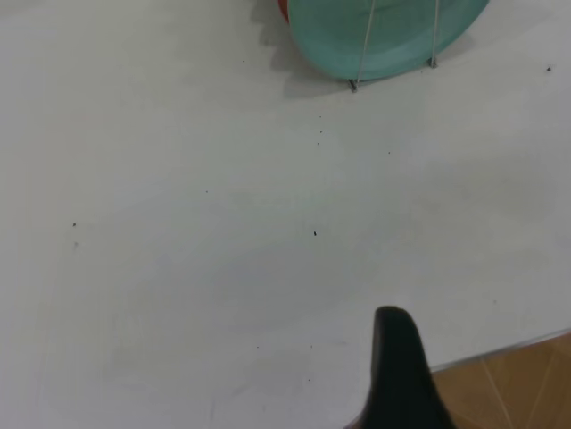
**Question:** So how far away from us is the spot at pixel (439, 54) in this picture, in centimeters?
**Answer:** about 55.9 centimeters

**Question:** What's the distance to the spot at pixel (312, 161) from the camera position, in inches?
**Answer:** about 20.0 inches

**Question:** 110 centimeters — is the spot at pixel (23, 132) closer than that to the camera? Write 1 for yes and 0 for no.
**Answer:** 1

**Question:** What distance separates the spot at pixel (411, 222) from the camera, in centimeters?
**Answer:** about 47.2 centimeters

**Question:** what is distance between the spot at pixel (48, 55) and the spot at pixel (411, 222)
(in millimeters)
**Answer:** about 421 millimeters

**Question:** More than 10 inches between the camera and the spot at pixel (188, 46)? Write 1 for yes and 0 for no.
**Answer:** 1

